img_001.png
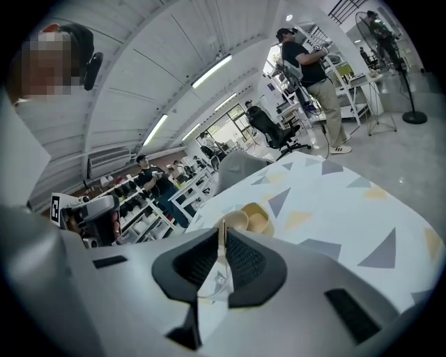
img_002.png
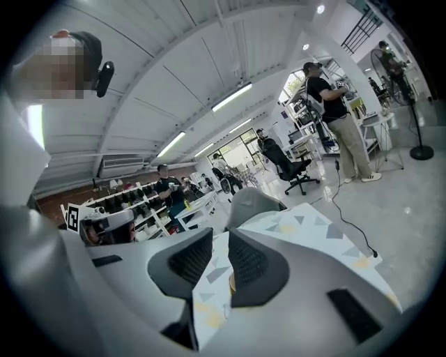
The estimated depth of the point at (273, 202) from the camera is 0.77 m.
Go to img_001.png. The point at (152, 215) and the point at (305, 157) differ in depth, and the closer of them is the point at (305, 157).
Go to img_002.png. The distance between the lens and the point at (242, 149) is 4.70 m.
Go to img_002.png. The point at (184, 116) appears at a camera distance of 2.57 m.
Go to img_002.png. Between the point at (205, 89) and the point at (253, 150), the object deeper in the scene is the point at (253, 150).
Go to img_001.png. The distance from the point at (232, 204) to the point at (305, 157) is 0.35 m.
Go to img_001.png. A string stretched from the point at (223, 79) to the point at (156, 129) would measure 2.85 m.
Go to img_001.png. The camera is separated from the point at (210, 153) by 2.86 m.
